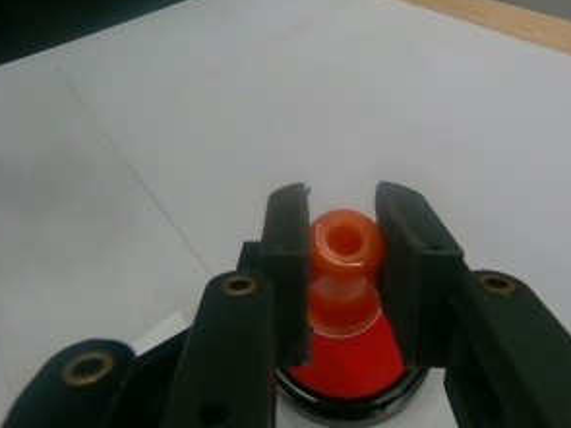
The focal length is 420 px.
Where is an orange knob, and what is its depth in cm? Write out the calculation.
Pixel: (347, 239)
Opposite edges: (343, 334), (347, 210)
Span in the image = √((347 - 343)² + (334 - 210)²) = 124 px
Physical span ≈ 2.8 cm
Distance = focal length · physical span / span in the image = 420 · 2.8 / 124 = 9.5 cm
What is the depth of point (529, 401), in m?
0.048
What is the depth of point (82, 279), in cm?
20.8
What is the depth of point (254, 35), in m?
0.378
